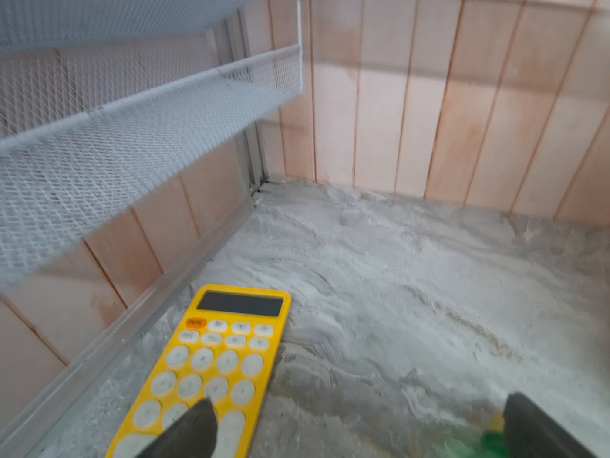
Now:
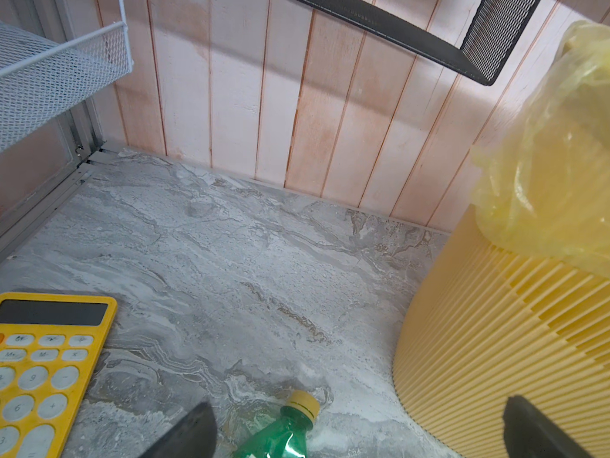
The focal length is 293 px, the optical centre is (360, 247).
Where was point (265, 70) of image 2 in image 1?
[410, 76]
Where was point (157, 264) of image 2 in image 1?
[319, 266]
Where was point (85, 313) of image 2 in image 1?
[265, 306]
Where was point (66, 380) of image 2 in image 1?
[253, 367]
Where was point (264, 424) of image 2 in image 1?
[459, 453]
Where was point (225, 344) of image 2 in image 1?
[395, 348]
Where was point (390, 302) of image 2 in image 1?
[591, 314]
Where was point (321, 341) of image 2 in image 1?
[509, 356]
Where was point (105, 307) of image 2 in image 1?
[281, 300]
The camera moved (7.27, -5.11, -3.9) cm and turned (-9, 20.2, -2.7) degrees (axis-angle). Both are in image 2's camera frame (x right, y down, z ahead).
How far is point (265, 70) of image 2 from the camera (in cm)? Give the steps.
In image 1: (410, 76)
Lens distortion: small, but non-square pixels can throw off triangulation
Estimated depth ≈ 39.5 cm
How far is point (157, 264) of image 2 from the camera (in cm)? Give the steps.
In image 1: (319, 266)
Lens distortion: small
With the camera's turn undone = (319, 266) rotated by (9, -20.2, 2.7) degrees = (203, 214)
Disparity in y = 214 - 264 = -50 px
Pixels from centre = 214 - 247 = -33 px
Depth = (focal length · move down - pixels from centre · move ahead) / disparity = (293 · (-5.11) - (-33) · (-3.9)) / (-50) = (-1497.23 - 128.7) / (-50) = -1625.93 / (-50) = 32.5 cm
